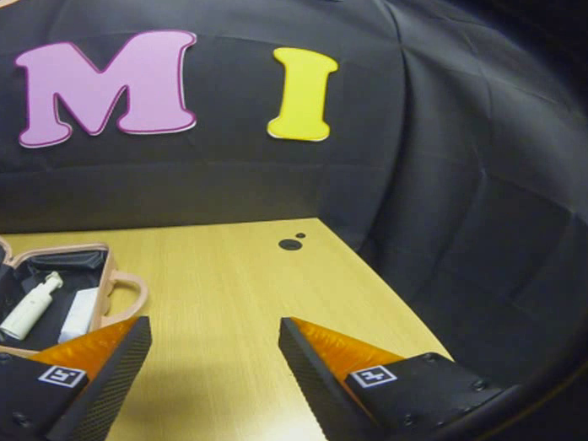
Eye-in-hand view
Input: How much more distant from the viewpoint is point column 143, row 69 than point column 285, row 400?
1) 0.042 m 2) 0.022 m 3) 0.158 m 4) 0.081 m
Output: 4
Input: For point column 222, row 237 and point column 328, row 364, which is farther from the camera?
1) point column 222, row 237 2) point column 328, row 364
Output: 1
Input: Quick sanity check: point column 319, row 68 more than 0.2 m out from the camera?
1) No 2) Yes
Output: 2
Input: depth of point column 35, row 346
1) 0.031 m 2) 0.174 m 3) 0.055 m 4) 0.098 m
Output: 2
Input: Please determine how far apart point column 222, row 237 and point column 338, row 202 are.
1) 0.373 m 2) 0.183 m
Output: 1
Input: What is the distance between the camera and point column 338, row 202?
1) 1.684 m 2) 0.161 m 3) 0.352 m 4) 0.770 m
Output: 4
